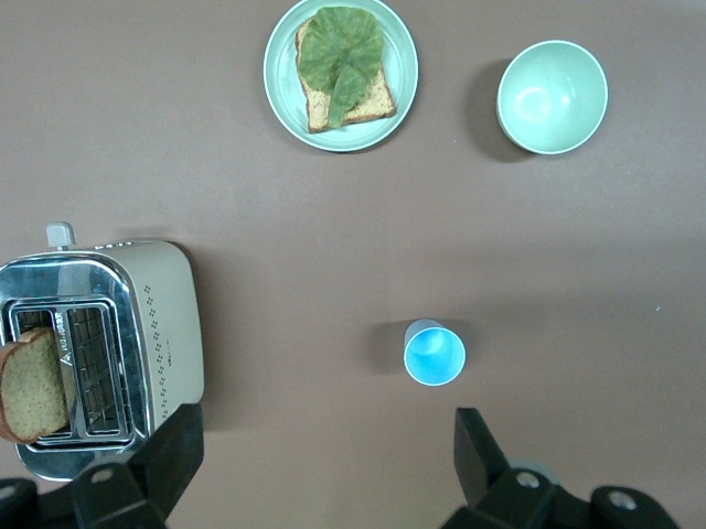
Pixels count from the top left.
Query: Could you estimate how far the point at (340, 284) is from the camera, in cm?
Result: About 61.1cm.
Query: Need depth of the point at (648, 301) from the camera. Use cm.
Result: It's 61.4cm away.
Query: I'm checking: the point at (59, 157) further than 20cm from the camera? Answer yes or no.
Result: Yes.
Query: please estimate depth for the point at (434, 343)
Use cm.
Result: Estimated at 60.5cm.
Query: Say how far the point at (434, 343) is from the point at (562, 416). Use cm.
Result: Best guess: 23.4cm.
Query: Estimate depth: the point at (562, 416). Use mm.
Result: Approximately 639mm.
